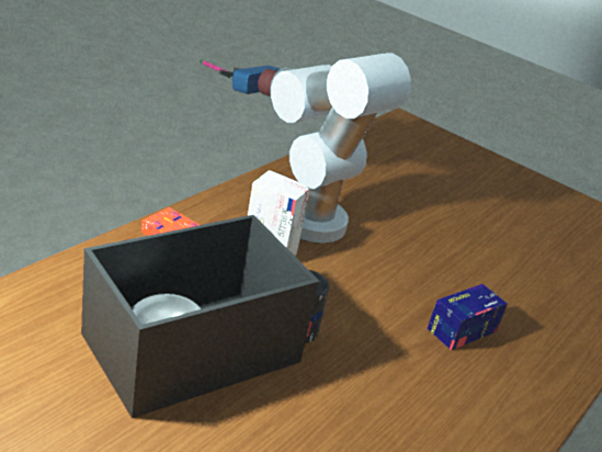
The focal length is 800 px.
**does the box located at <466, 316> sit further than 2.8 m away from the lens
Yes or no?**
No.

**Distance of the spot at pixel <484, 326> from the lens? In metres, please.**
1.45

**From where this photo was taken, how far away is the spot at pixel <353, 72>? In metres, please.**
1.42

**Between the spot at pixel <90, 296> and the spot at pixel <132, 234>, which is at greater depth?**
spot at pixel <132, 234>

**The spot at pixel <126, 339> — depth? In metres, please.**
1.13

